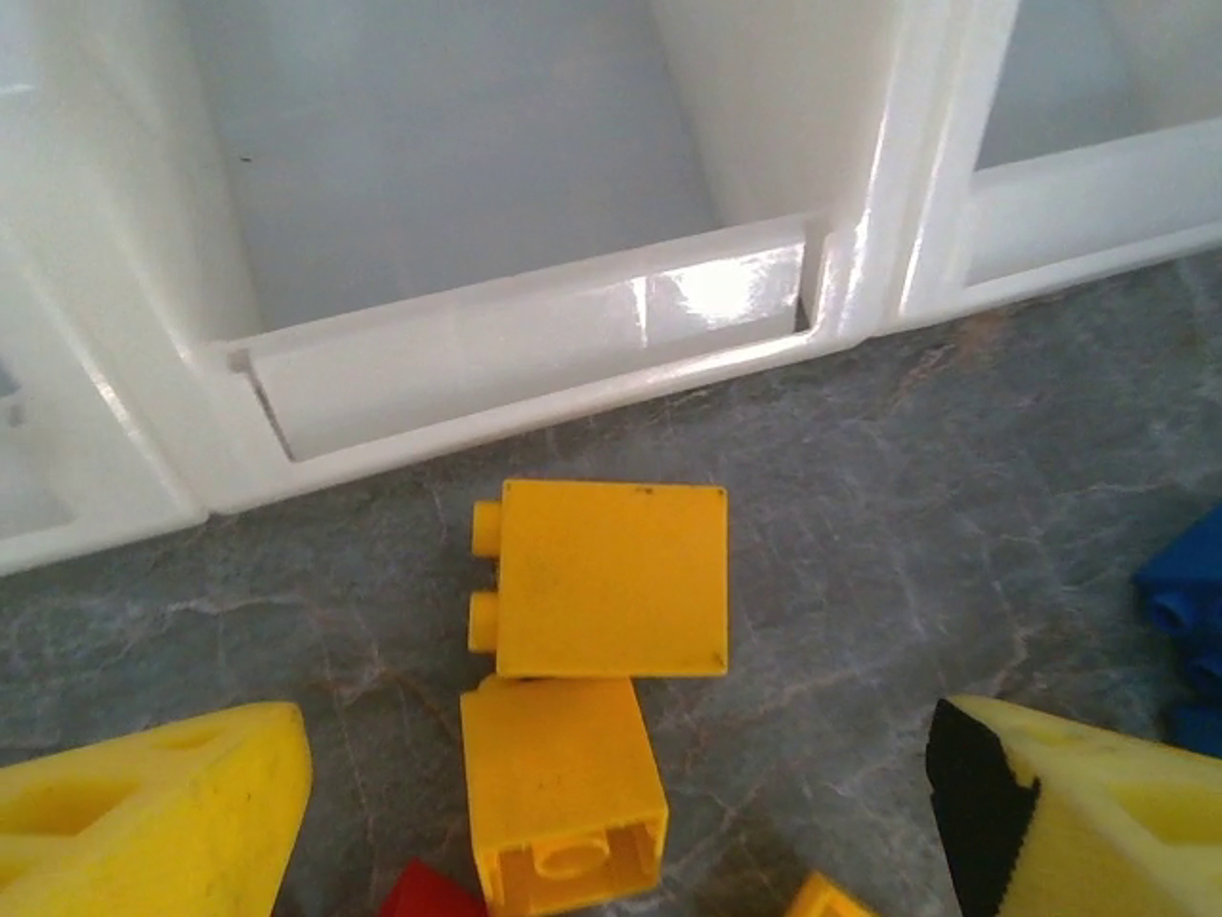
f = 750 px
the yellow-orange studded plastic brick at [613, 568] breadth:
1.5 in
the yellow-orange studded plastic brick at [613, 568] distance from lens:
4.9 in
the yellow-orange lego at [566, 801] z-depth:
4.9 in
